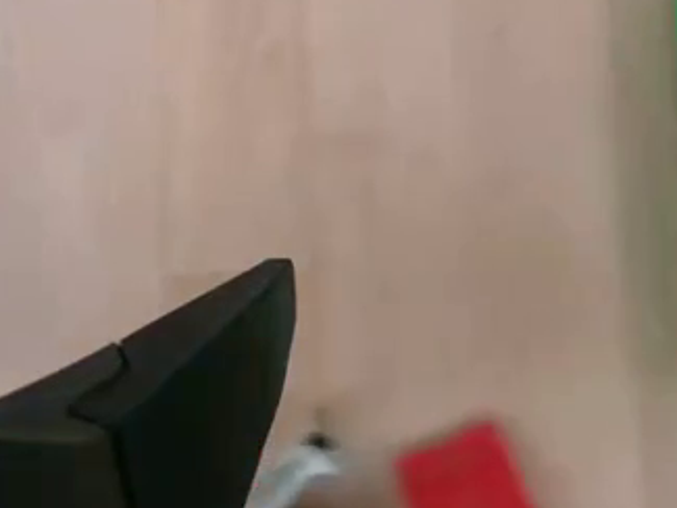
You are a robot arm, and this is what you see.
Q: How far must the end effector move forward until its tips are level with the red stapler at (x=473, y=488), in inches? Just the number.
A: 2.4
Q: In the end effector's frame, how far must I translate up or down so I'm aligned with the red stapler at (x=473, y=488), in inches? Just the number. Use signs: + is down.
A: 4.0
